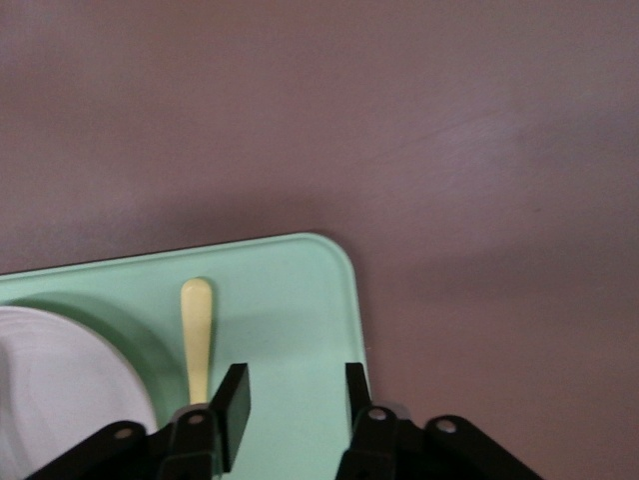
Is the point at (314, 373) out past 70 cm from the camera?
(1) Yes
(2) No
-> 2
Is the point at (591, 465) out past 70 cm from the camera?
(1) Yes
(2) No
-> 2
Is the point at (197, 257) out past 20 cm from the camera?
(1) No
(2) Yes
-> 2
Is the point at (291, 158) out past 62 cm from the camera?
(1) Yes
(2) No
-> 2
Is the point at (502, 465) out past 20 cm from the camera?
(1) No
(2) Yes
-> 1
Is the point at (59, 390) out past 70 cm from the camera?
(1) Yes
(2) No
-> 2
